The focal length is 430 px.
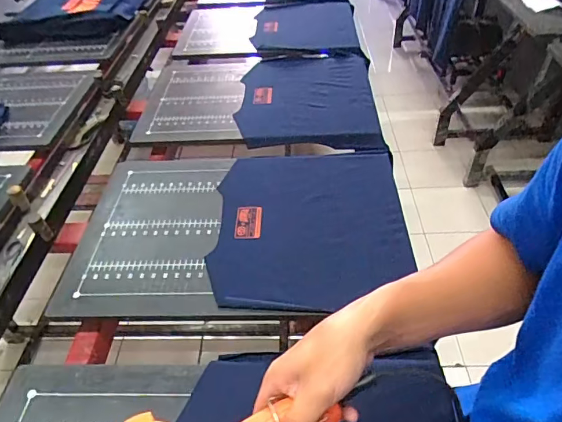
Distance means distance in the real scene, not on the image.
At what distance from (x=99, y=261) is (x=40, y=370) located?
20.6 centimetres

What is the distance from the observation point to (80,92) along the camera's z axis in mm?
1200

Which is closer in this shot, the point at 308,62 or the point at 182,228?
the point at 182,228

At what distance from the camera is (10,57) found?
156.2cm

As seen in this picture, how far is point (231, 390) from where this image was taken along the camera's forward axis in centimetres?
58.2

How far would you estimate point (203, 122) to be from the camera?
43.94 inches

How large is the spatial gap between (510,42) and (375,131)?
1785mm

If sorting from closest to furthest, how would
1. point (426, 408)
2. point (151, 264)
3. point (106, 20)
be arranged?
1. point (426, 408)
2. point (151, 264)
3. point (106, 20)

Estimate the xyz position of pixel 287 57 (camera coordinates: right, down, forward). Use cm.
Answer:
(2.1, -48.6, 135.8)

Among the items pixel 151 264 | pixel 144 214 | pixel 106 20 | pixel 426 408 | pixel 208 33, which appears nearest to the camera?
pixel 426 408

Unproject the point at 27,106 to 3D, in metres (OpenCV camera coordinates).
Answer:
(-0.716, -0.294, 1.213)

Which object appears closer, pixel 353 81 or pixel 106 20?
pixel 353 81

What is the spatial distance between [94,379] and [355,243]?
47.4 cm

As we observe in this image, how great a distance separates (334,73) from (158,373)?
0.977m

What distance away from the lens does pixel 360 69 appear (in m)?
1.282

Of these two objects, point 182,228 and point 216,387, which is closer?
point 216,387

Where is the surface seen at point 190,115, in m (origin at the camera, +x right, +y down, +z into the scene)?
(-0.241, -0.256, 1.146)

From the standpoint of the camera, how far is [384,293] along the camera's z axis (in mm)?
383

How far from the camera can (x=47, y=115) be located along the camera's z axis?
120.3 centimetres

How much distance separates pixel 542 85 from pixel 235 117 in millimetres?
1731

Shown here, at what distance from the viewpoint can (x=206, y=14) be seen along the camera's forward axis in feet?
5.418

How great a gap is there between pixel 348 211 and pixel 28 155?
0.821 metres

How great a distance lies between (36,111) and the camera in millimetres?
1210
